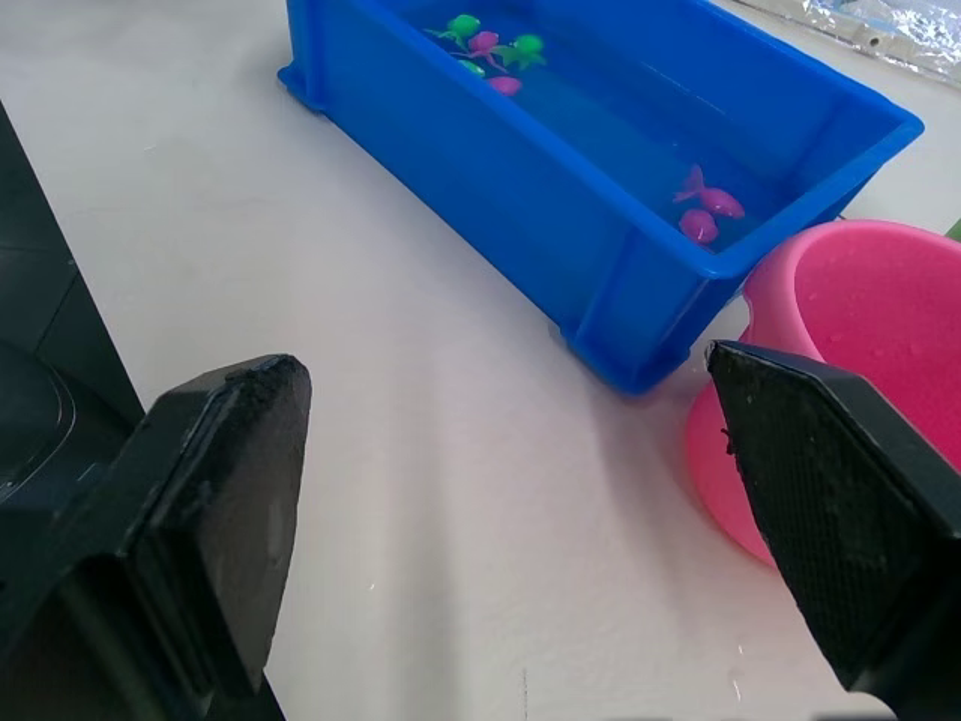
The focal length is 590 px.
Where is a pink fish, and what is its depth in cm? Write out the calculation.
Position in the image: (698, 226)
Edge pixels: (685, 212), (713, 240)
Size in the image = sqrt((713 - 685)**2 + (240 - 212)**2) = 40 px
True size ~ 2.1 cm
Distance from the camera = focal length * true size / size in the image = 590 * 2.1 / 40 = 31.0 cm
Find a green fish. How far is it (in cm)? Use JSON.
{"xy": [526, 48], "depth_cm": 36.6}
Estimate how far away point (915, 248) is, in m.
0.200
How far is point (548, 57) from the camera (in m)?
0.373
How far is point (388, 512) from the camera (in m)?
0.211
